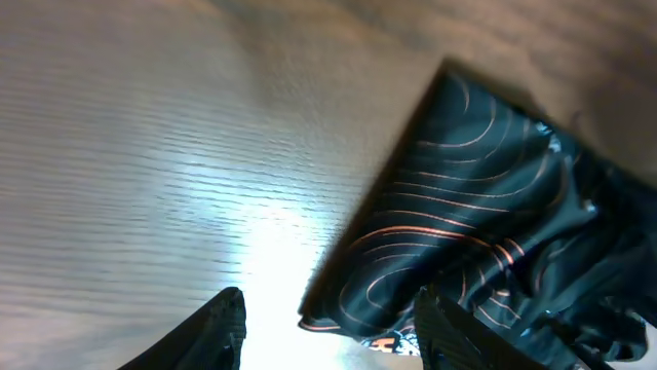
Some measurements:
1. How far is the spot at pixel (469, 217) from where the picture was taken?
20.4 centimetres
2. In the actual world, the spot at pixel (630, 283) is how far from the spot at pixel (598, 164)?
7.5 centimetres
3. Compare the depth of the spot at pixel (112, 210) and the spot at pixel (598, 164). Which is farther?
the spot at pixel (598, 164)
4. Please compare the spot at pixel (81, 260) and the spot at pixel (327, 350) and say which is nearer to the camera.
the spot at pixel (81, 260)
